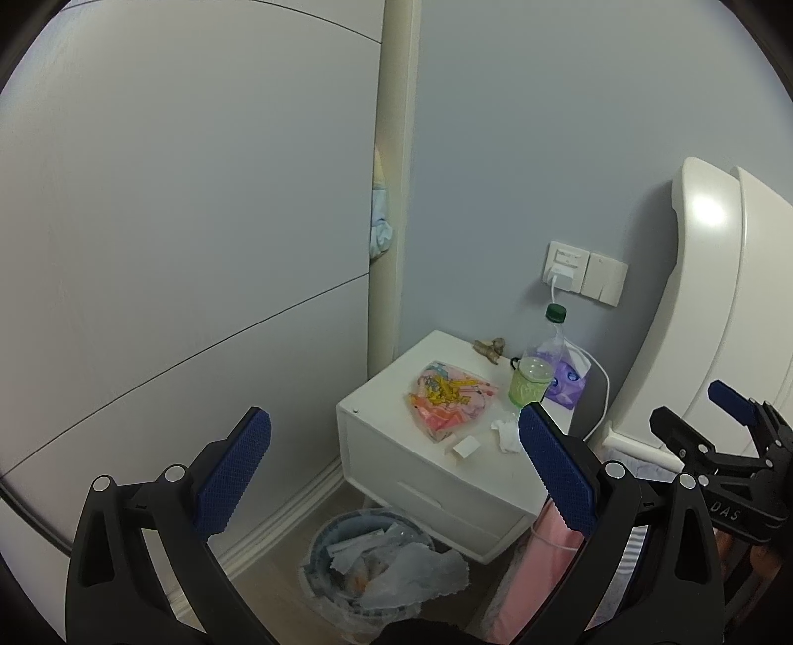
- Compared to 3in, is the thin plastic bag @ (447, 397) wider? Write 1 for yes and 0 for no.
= 1
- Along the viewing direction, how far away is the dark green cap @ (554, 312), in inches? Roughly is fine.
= 16
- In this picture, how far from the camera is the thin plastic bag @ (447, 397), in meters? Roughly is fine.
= 0.49
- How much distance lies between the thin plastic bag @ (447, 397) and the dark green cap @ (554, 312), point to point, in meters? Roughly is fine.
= 0.22
